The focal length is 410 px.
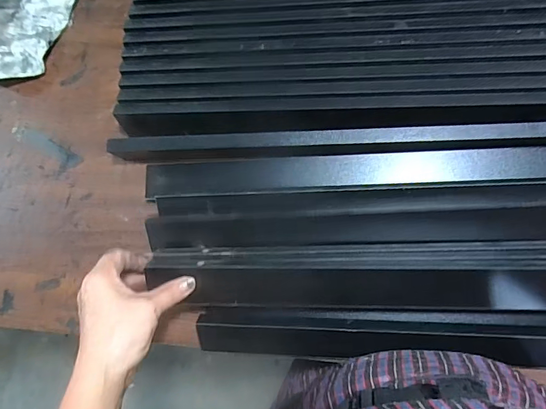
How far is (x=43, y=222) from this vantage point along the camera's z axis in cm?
52.4

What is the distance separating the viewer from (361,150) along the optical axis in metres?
0.43

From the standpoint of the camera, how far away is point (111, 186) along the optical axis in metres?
0.51

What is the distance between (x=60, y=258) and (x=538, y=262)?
0.52m

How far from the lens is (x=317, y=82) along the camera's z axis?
44.1 cm

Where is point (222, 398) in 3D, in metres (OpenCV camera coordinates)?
(-0.168, 0.656, 1.389)

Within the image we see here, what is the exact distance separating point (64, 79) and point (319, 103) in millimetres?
332

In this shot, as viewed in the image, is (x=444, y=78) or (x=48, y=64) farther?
(x=48, y=64)

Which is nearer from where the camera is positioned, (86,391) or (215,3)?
(86,391)

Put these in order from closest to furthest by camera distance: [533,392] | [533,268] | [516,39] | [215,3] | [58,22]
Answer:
[533,392], [533,268], [516,39], [215,3], [58,22]

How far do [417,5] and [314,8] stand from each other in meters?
0.11

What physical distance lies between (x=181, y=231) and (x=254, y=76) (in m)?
0.19

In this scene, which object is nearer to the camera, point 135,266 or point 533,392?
point 533,392

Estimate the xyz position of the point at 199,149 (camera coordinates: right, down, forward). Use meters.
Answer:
(-0.082, -0.062, 0.473)

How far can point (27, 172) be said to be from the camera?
1.781 ft

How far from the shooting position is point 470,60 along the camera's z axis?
41.2 centimetres

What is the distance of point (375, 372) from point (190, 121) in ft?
1.07

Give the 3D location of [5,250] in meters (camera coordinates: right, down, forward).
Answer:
(-0.326, 0.057, 0.532)

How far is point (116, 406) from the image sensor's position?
1.123ft

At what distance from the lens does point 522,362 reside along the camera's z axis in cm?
37.7

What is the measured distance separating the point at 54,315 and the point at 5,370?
4.655 ft

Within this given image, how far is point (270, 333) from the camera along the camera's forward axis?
463 mm

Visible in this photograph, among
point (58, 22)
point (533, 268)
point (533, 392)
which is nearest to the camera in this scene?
point (533, 392)
